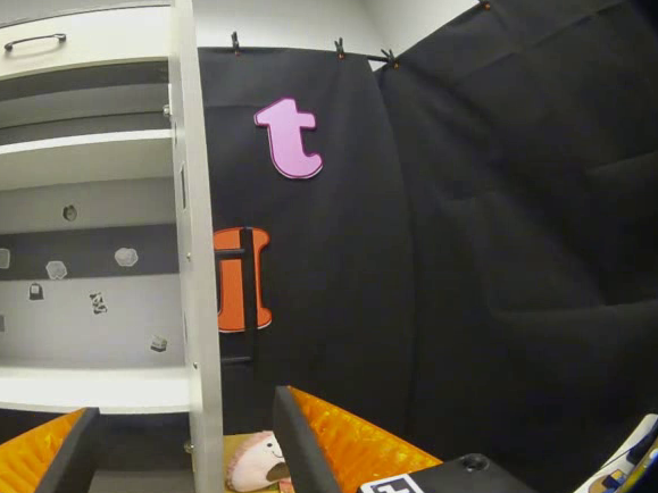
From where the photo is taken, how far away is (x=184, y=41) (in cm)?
21.1

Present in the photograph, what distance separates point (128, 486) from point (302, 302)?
1.858 feet

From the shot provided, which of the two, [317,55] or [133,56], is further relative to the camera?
[317,55]

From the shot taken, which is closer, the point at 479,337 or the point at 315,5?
the point at 479,337

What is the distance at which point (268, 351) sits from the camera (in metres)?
0.789

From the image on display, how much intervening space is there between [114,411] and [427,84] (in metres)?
1.095

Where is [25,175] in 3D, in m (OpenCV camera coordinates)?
(-0.460, -0.137, 0.413)

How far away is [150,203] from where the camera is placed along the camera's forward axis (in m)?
0.588

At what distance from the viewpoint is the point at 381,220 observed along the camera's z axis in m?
0.919

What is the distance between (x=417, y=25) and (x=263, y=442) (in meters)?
1.755

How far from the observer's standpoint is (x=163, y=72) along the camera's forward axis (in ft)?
1.371

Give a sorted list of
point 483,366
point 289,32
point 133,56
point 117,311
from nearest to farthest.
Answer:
point 133,56 → point 117,311 → point 483,366 → point 289,32

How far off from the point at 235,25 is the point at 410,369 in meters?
1.503

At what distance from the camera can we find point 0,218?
46.2 centimetres

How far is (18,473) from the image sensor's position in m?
0.057

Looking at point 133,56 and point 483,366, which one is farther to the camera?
point 483,366

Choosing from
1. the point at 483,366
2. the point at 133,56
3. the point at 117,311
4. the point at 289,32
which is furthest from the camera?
the point at 289,32

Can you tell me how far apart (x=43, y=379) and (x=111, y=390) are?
132 mm

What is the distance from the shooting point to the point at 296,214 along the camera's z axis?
2.727 feet

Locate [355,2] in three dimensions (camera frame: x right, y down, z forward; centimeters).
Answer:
(29.5, -137.4, 149.8)

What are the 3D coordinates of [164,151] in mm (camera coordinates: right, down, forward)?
(-218, -152, 449)

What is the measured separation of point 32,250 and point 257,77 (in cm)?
70.1

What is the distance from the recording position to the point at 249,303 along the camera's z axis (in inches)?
29.86
